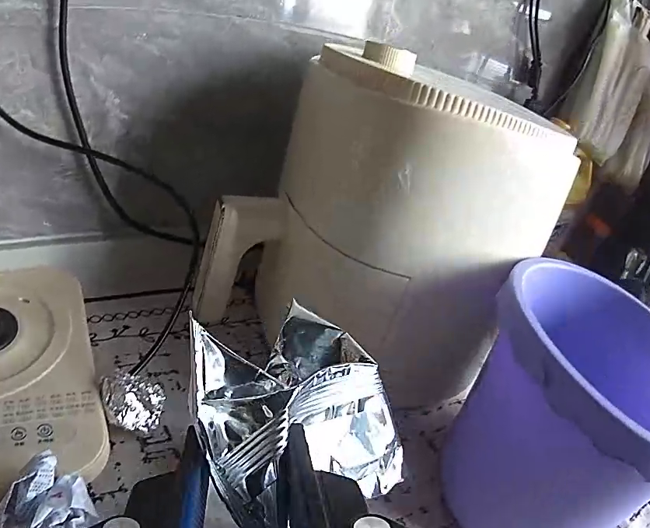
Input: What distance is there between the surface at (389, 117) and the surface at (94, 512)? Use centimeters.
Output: 28.0 centimeters
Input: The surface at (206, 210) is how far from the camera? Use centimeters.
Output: 46.5 centimeters
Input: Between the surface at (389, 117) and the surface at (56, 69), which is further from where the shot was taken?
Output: The surface at (56, 69)
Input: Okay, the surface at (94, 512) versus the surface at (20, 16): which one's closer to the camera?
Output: The surface at (94, 512)
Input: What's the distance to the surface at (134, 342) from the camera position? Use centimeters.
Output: 38.0 centimeters
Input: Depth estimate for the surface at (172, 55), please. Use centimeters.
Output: 36.6 centimeters
